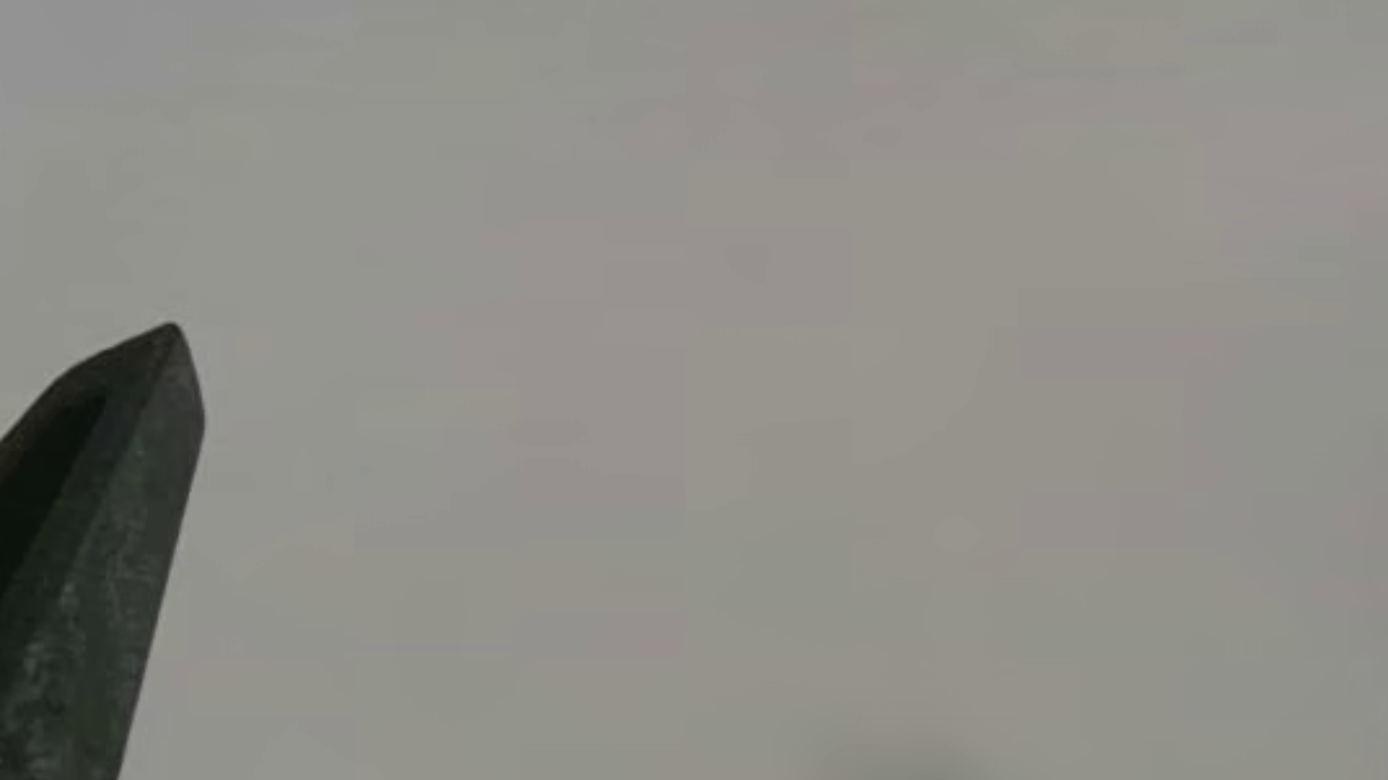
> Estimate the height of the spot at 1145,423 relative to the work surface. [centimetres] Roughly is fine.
It's 0 cm up.
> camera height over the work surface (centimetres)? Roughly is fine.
The camera is at 18 cm.
